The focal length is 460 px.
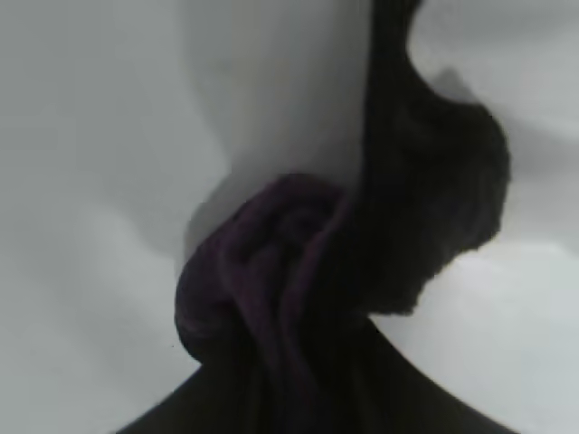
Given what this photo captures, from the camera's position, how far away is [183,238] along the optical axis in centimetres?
13.4

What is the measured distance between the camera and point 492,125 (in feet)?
0.369

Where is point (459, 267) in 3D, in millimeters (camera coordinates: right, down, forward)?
(46, 17, 130)

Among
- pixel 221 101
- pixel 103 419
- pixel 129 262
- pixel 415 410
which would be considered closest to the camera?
pixel 415 410

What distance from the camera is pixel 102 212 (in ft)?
0.441

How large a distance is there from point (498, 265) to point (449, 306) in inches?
0.71

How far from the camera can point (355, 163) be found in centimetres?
12.3

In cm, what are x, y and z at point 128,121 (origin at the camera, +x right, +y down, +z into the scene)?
(-4.3, -2.2, 12.1)

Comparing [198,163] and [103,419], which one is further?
[103,419]

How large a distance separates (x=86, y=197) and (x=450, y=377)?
0.120 m

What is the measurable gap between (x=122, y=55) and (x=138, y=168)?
2.9 cm

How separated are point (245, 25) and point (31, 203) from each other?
3.27 inches

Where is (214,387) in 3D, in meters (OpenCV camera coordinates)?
(-0.013, 0.029, 0.076)

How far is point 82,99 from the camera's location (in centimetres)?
12.0

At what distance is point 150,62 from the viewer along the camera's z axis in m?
0.113

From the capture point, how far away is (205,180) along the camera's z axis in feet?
0.412

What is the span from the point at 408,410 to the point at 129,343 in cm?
11.5

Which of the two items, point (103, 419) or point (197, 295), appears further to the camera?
point (103, 419)

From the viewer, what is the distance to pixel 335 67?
11.2cm

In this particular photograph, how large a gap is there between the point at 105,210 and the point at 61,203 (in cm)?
1.3

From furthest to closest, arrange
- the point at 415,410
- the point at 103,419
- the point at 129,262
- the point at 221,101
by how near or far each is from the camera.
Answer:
the point at 103,419 → the point at 129,262 → the point at 221,101 → the point at 415,410

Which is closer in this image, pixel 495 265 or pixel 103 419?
pixel 495 265

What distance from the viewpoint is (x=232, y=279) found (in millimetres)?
113
